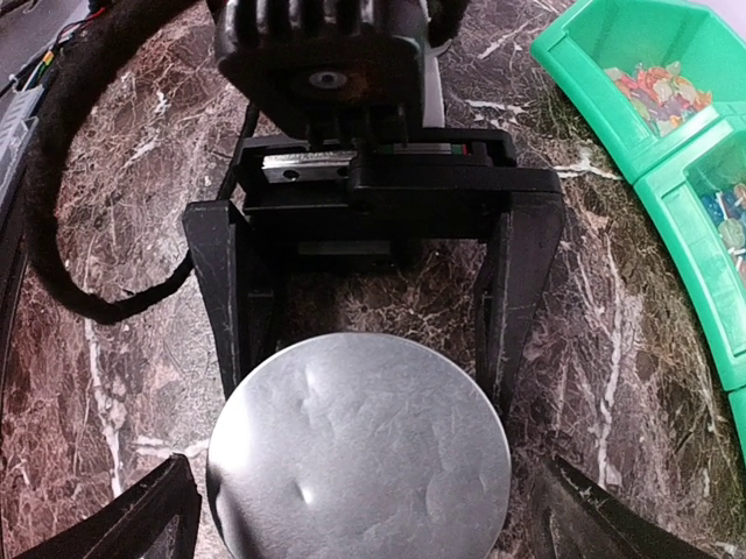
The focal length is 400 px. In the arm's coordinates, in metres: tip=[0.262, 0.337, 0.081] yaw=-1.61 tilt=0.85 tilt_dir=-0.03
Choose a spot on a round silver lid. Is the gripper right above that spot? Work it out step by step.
Round silver lid: pixel (358, 447)
Going straight down, the gripper lands at: (363, 482)
Offset right in the picture ≈ -0.001 m
Offset up in the picture ≈ 0.010 m
Picture right, in the arm's axes = (cos(yaw), sin(yaw)) = (cos(-1.61), sin(-1.61)) = (-0.039, -0.999)
Picture up, in the arm's axes = (-sin(yaw), cos(yaw)) = (0.999, -0.039)
Move = offset right * picture right + offset up * picture up = -0.001 * (-0.039, -0.999) + 0.010 * (0.999, -0.039) = (0.010, 0.001) m
Target = tip + move = (0.262, 0.337) + (0.010, 0.001) = (0.272, 0.338) m
Distance to move = sqrt(0.010^2 + 0.001^2) = 0.010 m
Lined up (within 0.02 m)? 0.010 < 0.02, so yes
